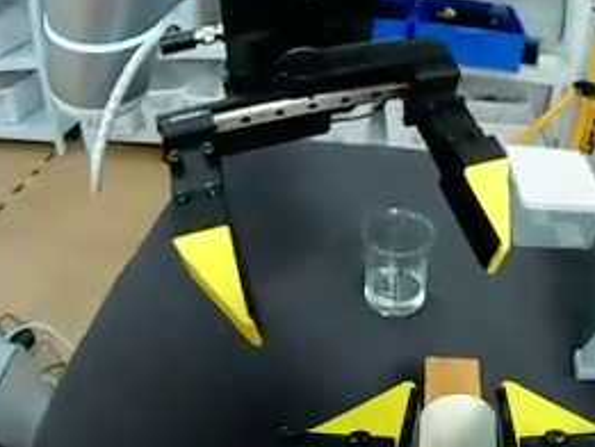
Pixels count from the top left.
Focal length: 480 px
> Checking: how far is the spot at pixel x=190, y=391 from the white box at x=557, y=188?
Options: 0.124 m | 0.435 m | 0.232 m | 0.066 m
0.435 m
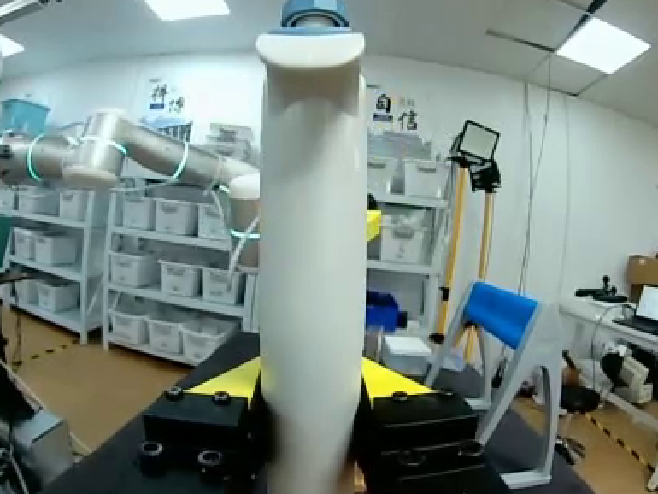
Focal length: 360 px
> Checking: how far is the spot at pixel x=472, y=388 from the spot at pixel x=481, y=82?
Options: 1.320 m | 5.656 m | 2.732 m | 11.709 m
2.732 m
